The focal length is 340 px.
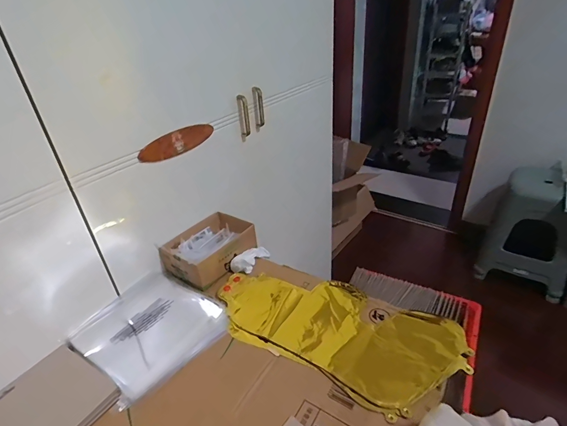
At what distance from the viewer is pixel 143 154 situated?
0.651 m

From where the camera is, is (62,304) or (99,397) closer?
(99,397)

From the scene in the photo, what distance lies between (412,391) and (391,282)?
53.6 centimetres

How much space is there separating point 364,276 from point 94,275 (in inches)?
29.74

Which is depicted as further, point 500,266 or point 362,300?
point 500,266

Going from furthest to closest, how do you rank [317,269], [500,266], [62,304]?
[500,266]
[317,269]
[62,304]

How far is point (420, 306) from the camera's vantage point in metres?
1.017

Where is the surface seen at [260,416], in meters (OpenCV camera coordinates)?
(-0.033, 0.296, 0.487)

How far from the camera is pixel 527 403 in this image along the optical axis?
1.478 metres

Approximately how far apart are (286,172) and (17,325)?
3.447 ft

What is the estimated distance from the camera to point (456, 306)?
3.257ft

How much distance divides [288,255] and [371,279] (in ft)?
2.014

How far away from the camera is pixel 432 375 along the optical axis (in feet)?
1.750

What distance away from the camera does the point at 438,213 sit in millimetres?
2584

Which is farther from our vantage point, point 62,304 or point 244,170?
point 244,170

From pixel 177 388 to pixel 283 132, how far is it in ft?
3.230

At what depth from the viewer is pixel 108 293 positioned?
2.172 feet

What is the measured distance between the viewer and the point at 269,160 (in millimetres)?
1394

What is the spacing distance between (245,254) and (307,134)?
67.7 centimetres

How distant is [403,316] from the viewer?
62.4 centimetres

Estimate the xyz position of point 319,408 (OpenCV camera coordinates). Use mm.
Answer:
(53, 284, 488)

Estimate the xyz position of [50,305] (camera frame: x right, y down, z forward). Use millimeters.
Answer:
(-408, 162, 583)

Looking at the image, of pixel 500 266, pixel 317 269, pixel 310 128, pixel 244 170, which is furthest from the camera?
pixel 500 266
